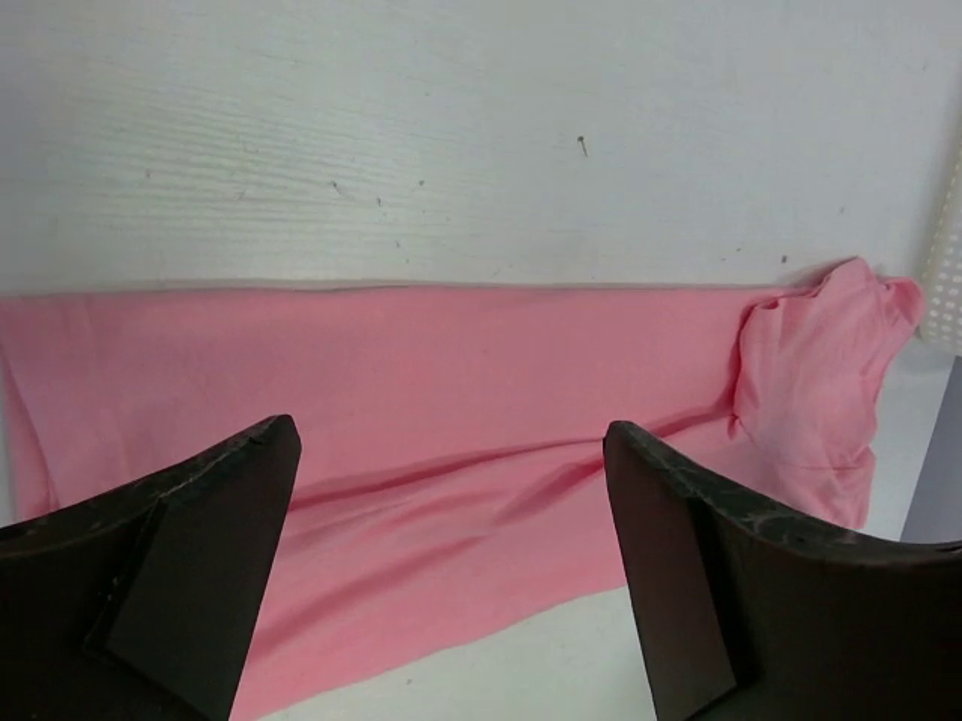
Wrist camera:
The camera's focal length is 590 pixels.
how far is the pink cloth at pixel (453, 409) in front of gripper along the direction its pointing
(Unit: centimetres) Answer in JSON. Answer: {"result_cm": 8.0}
